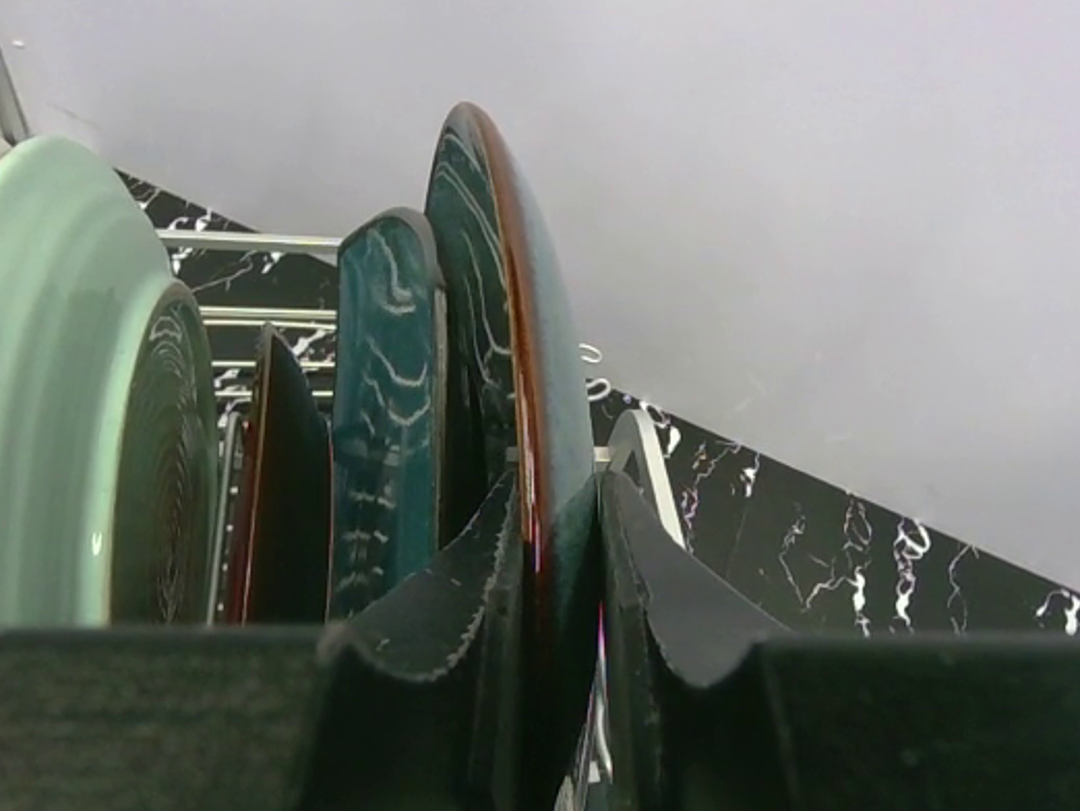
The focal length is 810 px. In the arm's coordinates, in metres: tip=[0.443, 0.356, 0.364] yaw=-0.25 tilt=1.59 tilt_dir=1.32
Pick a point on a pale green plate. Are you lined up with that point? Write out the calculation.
Pale green plate: pixel (56, 356)
Going straight down, the gripper lands at: (563, 493)
Error right in the picture ~ -0.092 m
Error up in the picture ~ 0.015 m
Picture right, in the arm's axes = (cos(yaw), sin(yaw)) = (cos(-0.25), sin(-0.25)) = (0.969, -0.247)
Picture up, in the arm's axes = (-sin(yaw), cos(yaw)) = (0.247, 0.969)
Move = error right * picture right + error up * picture up = -0.092 * (0.969, -0.247) + 0.015 * (0.247, 0.969) = (-0.085, 0.037) m
Target = tip + move = (0.443, 0.356) + (-0.085, 0.037) = (0.358, 0.393) m
Distance to move = sqrt((-0.085)**2 + 0.037**2) = 0.093 m
Lined up (within 0.02 m)? 0.093 >= 0.02, so no
